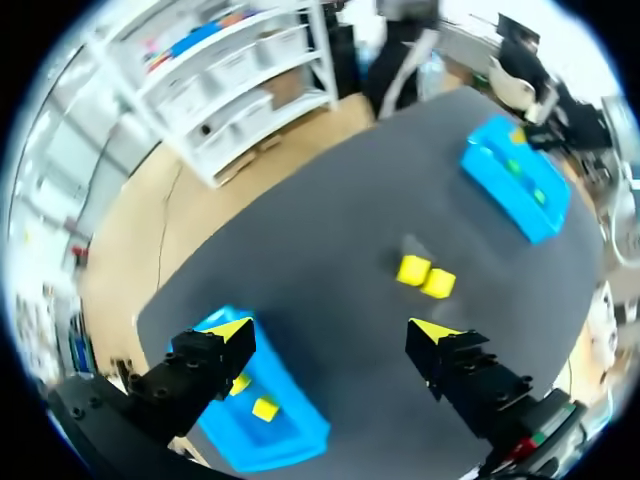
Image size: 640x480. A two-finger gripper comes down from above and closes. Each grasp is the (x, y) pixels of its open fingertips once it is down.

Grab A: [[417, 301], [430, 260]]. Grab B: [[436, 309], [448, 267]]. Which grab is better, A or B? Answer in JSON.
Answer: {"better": "B", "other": "blocked"}

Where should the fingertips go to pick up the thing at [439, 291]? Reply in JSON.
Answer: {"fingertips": [[427, 305], [442, 265]]}

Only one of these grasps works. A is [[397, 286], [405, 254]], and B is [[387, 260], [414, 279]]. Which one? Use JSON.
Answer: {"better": "A", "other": "finger_hits_object"}

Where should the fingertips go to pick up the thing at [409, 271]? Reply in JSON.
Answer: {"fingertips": [[398, 298], [420, 247]]}

